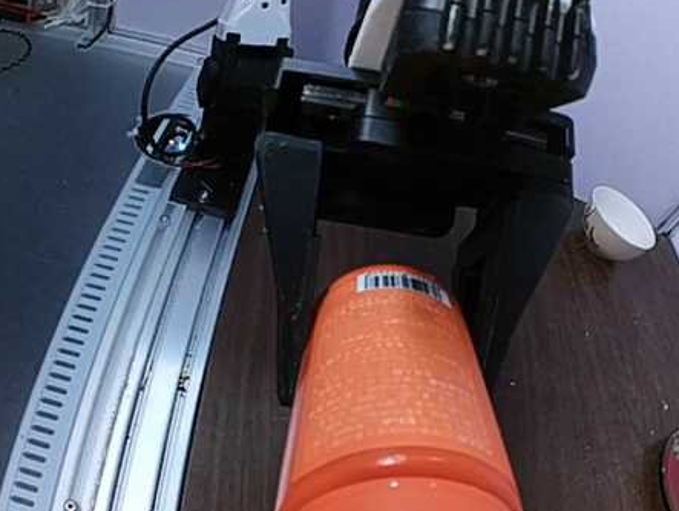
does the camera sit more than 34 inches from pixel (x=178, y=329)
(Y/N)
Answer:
N
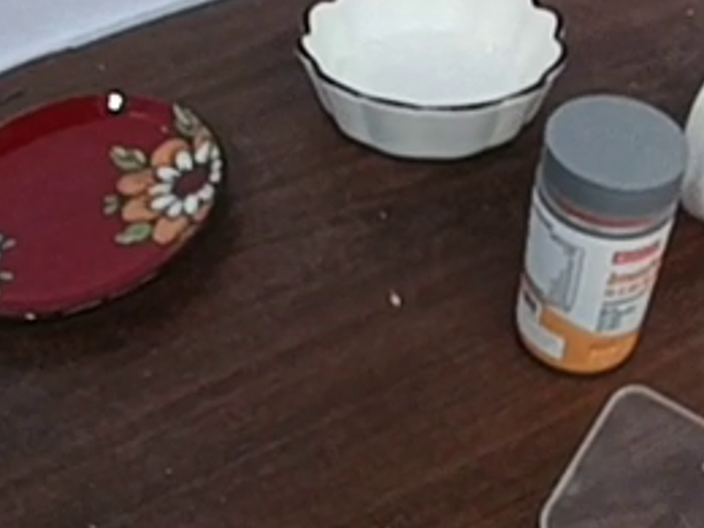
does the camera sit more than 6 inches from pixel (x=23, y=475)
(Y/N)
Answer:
Y
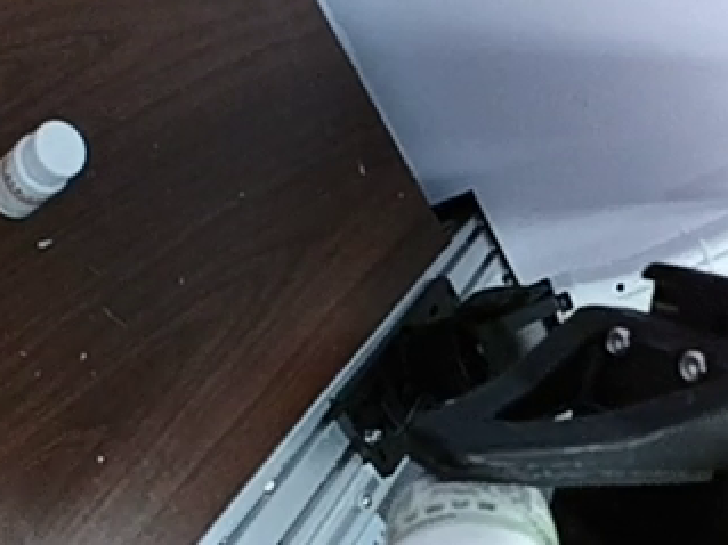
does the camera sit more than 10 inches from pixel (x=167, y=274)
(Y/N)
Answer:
Y
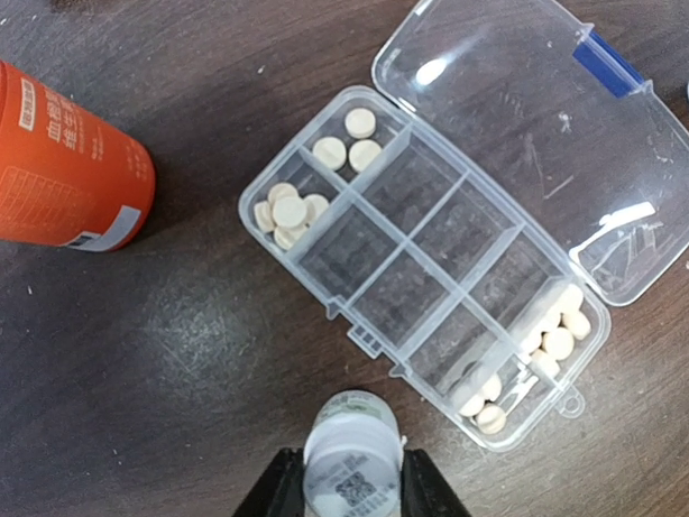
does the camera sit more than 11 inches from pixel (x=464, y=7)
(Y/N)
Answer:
N
